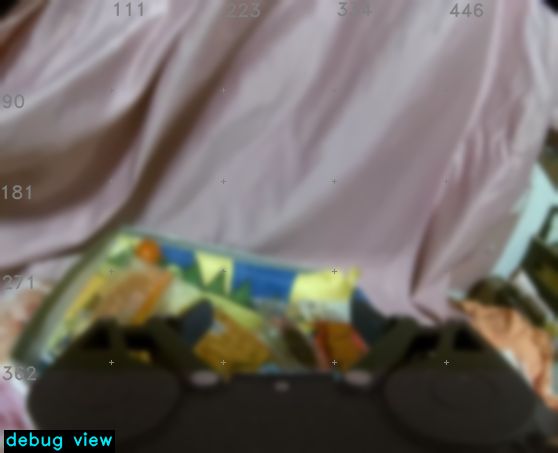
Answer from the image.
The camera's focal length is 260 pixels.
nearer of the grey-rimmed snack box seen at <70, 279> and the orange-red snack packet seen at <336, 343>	the grey-rimmed snack box
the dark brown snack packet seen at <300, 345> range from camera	23 centimeters
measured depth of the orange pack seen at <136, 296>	17 centimeters
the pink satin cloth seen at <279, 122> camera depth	33 centimeters
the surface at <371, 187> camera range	39 centimeters
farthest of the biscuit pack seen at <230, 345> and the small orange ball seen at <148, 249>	the small orange ball
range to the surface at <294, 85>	31 centimeters
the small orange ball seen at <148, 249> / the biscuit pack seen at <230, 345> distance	19 centimeters
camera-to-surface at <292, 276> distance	38 centimeters
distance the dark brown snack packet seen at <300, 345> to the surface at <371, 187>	27 centimeters
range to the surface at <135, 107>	21 centimeters
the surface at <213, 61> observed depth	23 centimeters
